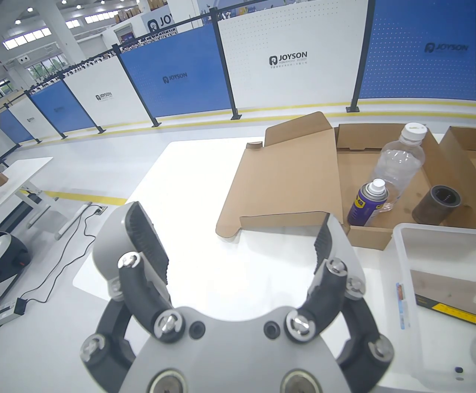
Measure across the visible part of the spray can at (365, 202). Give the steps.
Physical size ~ 4.2 cm
Edges: (356, 196), (378, 210)
Apparent size = sqrt((378 - 356)**2 + (210 - 196)**2) = 26 px
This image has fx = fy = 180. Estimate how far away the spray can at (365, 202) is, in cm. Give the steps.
Distance = focal length * physical size / apparent size = 180 * 4.2 / 26 = 29.1 cm
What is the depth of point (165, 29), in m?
1.96
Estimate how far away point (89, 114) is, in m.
3.32
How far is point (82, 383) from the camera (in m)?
0.86
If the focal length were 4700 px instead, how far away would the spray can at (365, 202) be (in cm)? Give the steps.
Distance = focal length * physical size / apparent size = 4700 * 4.2 / 26 = 759.2 cm
